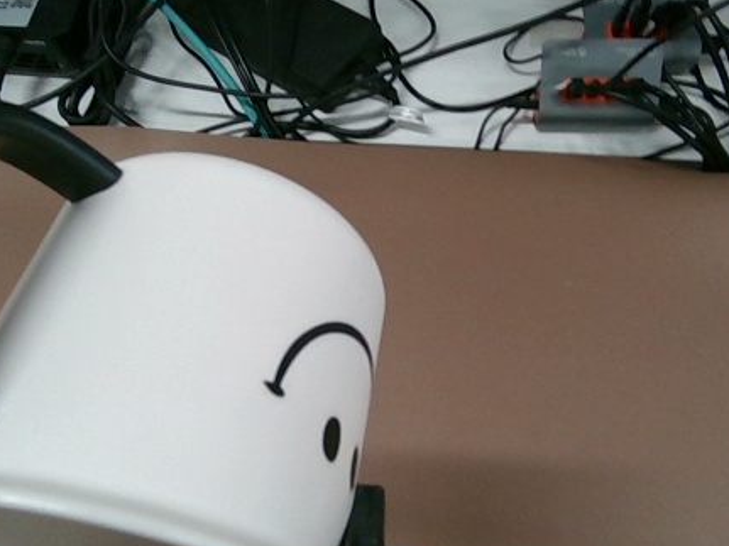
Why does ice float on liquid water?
Ice floats because it is less dense than liquid water.

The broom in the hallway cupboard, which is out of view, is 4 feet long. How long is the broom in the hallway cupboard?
4 feet

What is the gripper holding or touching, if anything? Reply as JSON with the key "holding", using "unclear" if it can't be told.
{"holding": "unclear"}

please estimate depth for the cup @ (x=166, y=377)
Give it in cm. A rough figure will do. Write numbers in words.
eleven centimetres

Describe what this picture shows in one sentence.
A white cup with a black smiley face appears upside down in front of a brown surface, with black cables, a teal cable and grey and black boxes on a white surface behind it.

